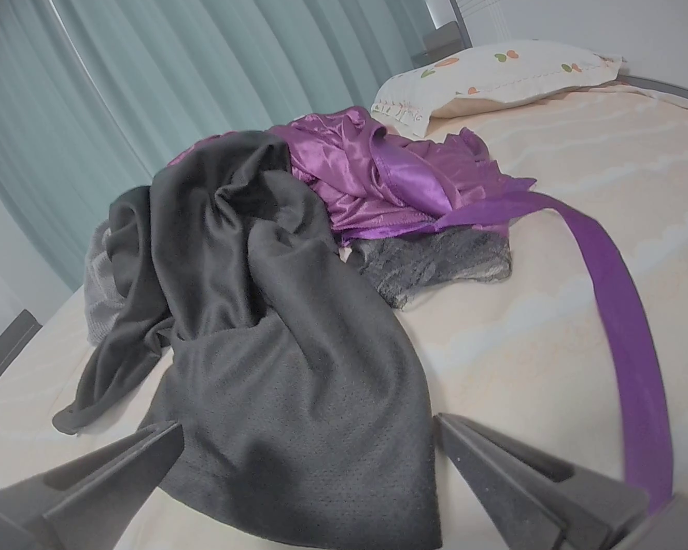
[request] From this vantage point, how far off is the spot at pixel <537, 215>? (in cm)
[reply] 14.6 cm
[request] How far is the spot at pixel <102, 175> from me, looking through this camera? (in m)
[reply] 1.240 m
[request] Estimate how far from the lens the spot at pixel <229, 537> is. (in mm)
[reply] 67 mm
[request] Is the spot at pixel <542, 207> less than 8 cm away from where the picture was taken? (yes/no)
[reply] no
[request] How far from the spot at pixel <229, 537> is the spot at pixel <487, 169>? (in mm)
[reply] 268 mm
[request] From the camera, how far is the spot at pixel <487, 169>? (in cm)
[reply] 19.5 cm
